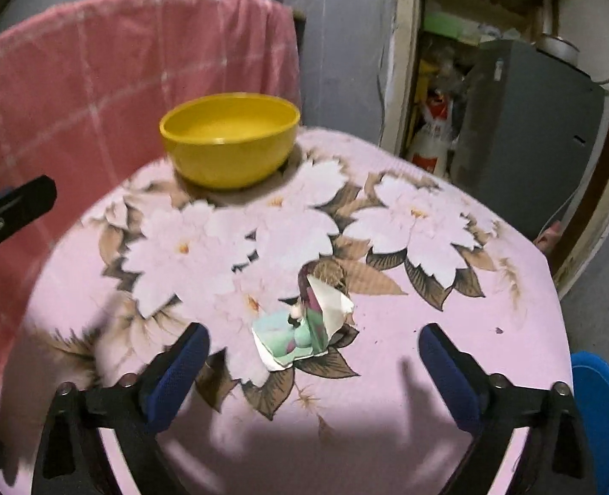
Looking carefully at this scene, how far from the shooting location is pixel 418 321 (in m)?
0.15

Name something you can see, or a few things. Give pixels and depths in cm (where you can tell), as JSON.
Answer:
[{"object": "pink floral table", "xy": [399, 350], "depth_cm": 13.7}, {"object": "grey cabinet", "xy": [527, 137]}, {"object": "blue bin", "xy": [601, 427]}]

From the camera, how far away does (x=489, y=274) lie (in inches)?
6.34

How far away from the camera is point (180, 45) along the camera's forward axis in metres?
0.22

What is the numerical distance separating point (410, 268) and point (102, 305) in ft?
0.70

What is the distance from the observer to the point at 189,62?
246 millimetres

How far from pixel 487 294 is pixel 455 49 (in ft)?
5.37

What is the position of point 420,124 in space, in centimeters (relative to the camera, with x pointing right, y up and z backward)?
(64.1, 69.0, -124.0)

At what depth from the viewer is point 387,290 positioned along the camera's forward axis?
16.6 cm

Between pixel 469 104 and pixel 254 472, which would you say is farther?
pixel 469 104

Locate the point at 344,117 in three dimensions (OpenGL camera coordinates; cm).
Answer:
(9.4, 31.4, -57.2)

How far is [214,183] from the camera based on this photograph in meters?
0.21

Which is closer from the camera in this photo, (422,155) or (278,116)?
(278,116)

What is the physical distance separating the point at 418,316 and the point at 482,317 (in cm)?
4.8

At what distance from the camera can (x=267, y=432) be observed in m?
0.10

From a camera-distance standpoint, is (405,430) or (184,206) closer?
(405,430)

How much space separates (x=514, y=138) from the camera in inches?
25.53

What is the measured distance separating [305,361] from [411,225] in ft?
0.42
